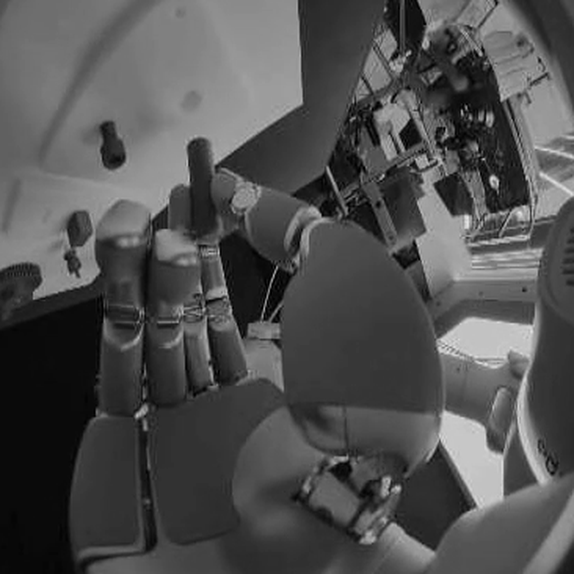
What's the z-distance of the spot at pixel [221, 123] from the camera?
It's about 14.6 centimetres away.
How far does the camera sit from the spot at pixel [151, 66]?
6.4 centimetres or so.
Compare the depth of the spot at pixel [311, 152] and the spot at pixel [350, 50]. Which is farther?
Farther: the spot at pixel [311, 152]
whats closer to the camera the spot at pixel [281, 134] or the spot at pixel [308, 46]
The spot at pixel [308, 46] is in front.
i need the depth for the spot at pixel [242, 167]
Roughly 25.8 centimetres.
